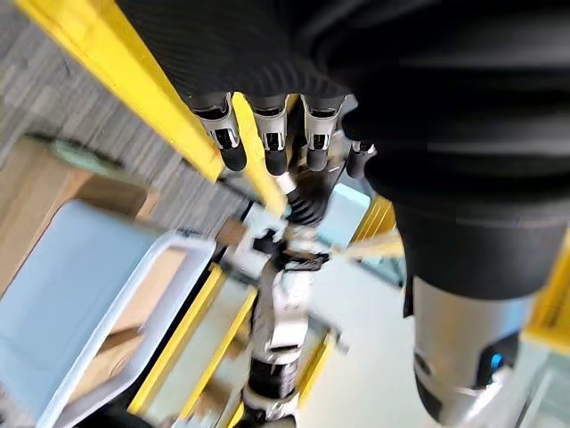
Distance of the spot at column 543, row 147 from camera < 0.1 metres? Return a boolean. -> True
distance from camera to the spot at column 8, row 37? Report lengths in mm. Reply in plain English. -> Measured from the camera, the spot at column 8, row 37 is 629 millimetres away.
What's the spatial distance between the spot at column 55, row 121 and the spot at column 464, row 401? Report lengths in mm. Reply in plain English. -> The direct distance between the spot at column 55, row 121 and the spot at column 464, row 401 works out to 1134 millimetres.
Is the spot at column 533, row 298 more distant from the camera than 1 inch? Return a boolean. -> True
